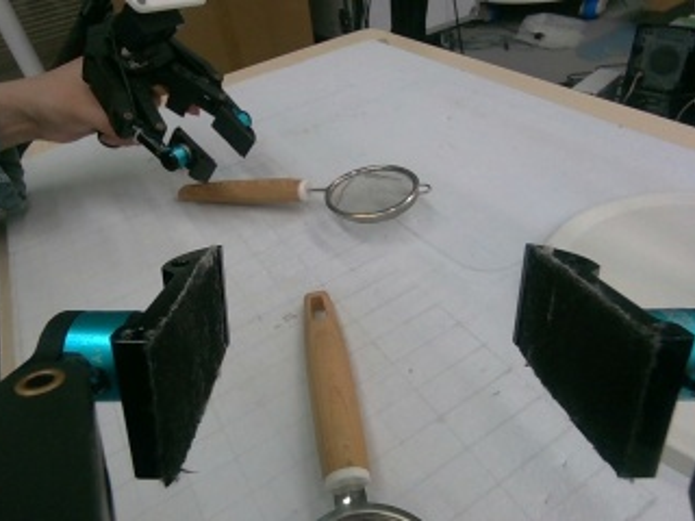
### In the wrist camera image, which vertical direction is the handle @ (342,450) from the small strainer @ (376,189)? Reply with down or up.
down

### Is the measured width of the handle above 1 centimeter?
yes

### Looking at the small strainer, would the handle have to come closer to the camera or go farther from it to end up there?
farther

